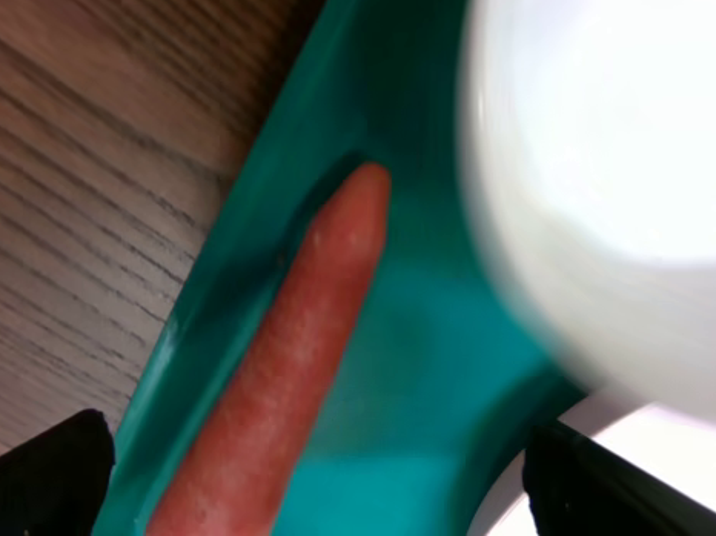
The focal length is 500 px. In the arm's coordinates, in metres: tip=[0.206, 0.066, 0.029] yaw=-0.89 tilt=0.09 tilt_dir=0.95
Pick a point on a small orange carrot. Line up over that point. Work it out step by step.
Small orange carrot: pixel (286, 366)
Spot straight below the gripper: (317, 379)
Offset right in the picture ≈ -0.007 m
Offset up in the picture ≈ 0.003 m
Picture right, in the arm's axes = (cos(yaw), sin(yaw)) = (cos(-0.89), sin(-0.89)) = (0.629, -0.777)
Picture up, in the arm's axes = (-sin(yaw), cos(yaw)) = (0.777, 0.629)
Move = offset right · picture right + offset up · picture up = -0.007 · (0.629, -0.777) + 0.003 · (0.777, 0.629) = (-0.002, 0.007) m
Target = tip + move = (0.206, 0.066) + (-0.002, 0.007) = (0.204, 0.073) m
Distance to move = √((-0.002)² + 0.007²) = 0.007 m
Lined up to begin with (within 0.02 m)? 0.007 < 0.02, so yes
